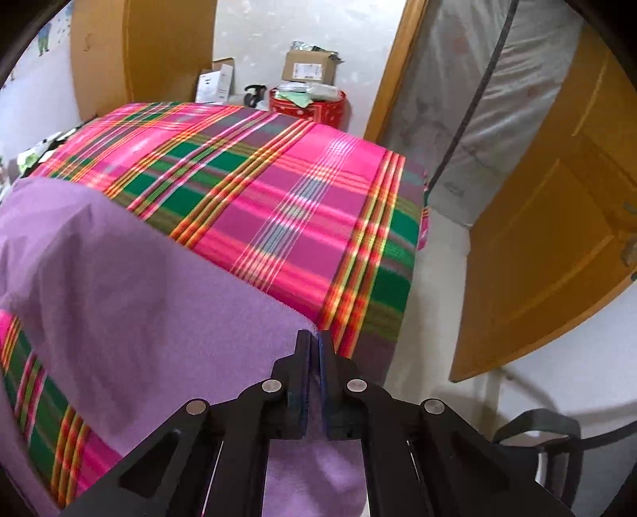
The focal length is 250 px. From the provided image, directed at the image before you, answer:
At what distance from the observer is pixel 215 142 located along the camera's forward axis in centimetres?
26.8

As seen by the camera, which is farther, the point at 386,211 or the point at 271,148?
the point at 271,148

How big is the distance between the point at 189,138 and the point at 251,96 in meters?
1.019

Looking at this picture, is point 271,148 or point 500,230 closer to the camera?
point 271,148

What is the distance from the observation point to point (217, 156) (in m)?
0.251

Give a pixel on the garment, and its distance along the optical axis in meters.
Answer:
(120, 278), 0.124 meters

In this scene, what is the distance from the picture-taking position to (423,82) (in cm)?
89.0

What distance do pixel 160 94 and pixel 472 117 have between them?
158.2 cm

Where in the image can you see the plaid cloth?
(279, 199)

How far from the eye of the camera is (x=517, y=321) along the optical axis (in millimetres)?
628

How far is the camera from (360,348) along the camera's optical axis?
0.158 meters

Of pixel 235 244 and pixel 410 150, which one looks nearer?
pixel 235 244

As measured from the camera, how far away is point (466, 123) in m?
0.966

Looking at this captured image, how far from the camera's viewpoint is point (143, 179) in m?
0.215

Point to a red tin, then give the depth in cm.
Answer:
[307,105], 76.5 cm

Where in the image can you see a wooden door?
(557,239)

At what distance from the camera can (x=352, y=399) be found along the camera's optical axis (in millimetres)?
68

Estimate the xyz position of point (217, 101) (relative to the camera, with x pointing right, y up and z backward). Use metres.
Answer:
(-0.530, 0.912, -0.992)

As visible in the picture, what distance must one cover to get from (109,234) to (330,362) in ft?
0.586

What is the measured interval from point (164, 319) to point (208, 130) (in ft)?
0.972

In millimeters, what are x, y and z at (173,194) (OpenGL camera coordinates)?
(-144, 79, -207)
